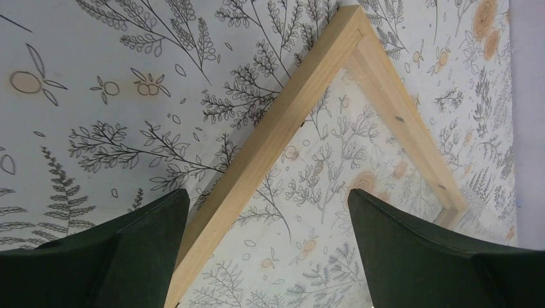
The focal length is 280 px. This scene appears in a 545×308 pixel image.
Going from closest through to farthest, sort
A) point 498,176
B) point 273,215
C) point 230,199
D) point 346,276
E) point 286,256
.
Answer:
point 230,199 < point 273,215 < point 286,256 < point 346,276 < point 498,176

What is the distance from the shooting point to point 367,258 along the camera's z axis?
0.122 metres

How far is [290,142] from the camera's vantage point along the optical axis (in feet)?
0.594

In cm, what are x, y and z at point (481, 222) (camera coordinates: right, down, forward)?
(37.2, 11.8, 49.0)

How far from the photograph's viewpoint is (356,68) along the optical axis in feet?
0.621

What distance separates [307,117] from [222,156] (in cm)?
6.2

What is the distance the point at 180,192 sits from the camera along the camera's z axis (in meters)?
0.138

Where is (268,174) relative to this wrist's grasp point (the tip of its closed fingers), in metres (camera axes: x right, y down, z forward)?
(-0.001, -0.007, 0.032)

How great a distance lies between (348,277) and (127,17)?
29.2 cm

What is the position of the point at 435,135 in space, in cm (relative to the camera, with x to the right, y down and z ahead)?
(16.7, -2.3, 28.3)

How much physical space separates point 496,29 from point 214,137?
31.0 cm

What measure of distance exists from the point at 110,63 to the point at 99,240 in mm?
75

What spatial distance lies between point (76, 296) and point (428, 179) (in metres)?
0.329

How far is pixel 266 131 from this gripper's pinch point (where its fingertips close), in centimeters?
3.5

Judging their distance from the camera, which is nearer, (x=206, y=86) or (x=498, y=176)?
(x=206, y=86)

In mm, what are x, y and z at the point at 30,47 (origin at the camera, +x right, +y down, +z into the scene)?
(-89, -40, 100)

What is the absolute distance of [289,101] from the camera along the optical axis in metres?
0.160

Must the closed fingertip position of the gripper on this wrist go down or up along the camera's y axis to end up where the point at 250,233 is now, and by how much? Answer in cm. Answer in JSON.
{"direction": "down", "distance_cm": 3.4}

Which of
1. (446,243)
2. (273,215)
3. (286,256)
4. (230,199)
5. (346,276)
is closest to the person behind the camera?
(446,243)

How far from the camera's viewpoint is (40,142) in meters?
0.110

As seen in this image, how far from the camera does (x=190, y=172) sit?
0.151m

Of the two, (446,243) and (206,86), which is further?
(206,86)

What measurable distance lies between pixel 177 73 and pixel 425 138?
0.221 meters

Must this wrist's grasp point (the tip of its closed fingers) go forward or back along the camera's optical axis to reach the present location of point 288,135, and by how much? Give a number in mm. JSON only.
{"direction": "forward", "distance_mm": 18}

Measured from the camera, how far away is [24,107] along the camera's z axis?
0.104 metres

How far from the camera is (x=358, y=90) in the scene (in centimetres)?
19.9

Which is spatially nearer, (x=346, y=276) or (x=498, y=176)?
(x=346, y=276)
